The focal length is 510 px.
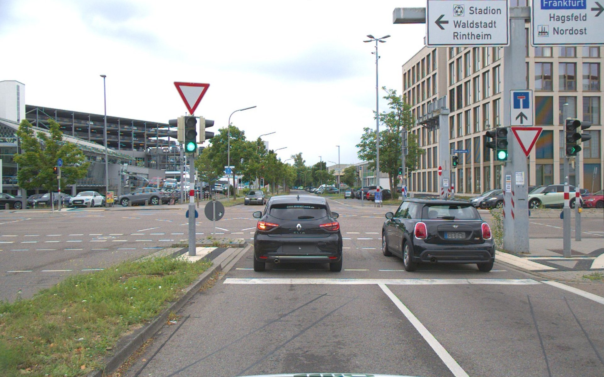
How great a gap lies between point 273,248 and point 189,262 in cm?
175

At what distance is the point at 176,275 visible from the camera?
7712 mm

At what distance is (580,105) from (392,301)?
2241 inches

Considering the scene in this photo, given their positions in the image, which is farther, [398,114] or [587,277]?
[398,114]

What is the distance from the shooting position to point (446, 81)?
7538 cm

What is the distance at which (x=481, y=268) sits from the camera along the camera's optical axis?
10.4 m

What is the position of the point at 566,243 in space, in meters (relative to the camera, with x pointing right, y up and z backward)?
(7.53, -1.62, -14.74)

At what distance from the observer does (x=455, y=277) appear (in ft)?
29.8

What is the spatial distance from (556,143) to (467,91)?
14.2 m

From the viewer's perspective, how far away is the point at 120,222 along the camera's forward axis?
2338 cm

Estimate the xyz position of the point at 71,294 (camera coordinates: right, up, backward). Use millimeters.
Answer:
(-3055, -1348, -6595)

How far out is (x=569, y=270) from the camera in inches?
386

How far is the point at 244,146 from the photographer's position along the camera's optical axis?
5268cm

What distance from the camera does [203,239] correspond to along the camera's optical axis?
1526 cm

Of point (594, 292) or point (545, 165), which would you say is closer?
point (594, 292)

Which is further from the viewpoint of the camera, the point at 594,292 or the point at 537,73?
the point at 537,73

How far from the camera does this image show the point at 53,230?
64.4ft

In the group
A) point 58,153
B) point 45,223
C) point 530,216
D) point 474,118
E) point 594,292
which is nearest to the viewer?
point 594,292

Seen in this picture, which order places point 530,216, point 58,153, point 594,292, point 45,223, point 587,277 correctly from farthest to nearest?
point 58,153 > point 530,216 > point 45,223 > point 587,277 > point 594,292

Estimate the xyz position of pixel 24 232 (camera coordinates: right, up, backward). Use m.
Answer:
(-10.46, -1.68, -18.80)

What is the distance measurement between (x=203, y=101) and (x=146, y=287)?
586 centimetres

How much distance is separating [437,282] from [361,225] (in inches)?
508

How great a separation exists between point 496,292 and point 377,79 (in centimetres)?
3848
